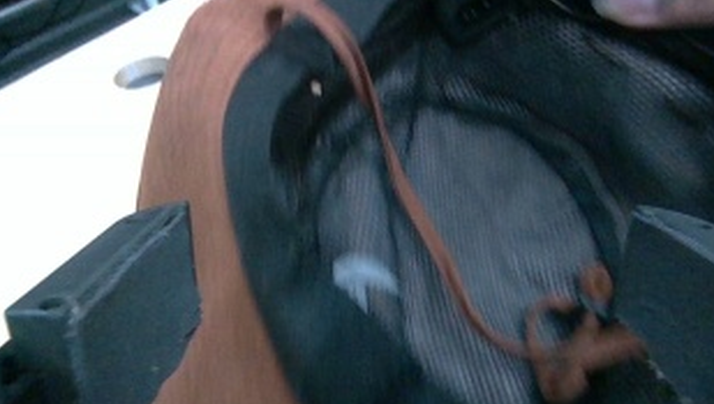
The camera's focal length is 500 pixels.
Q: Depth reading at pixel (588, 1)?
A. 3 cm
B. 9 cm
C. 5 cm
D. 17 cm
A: D. 17 cm
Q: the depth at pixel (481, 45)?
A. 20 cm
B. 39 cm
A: A. 20 cm
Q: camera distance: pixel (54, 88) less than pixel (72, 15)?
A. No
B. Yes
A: B. Yes
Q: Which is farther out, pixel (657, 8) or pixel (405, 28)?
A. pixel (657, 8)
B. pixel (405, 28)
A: B. pixel (405, 28)
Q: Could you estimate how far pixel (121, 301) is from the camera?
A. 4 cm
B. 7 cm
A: B. 7 cm
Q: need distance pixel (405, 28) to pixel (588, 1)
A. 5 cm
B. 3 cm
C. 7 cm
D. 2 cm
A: C. 7 cm
